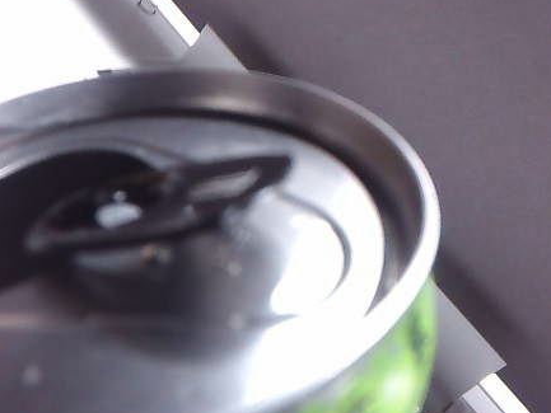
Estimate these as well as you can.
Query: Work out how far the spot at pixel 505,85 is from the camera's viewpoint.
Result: 39.9 cm
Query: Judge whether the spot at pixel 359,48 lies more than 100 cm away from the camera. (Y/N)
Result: N
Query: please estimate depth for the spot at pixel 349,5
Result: 45.2 cm
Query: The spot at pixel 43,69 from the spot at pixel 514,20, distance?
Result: 33.2 cm
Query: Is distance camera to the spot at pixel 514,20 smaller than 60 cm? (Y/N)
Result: Y
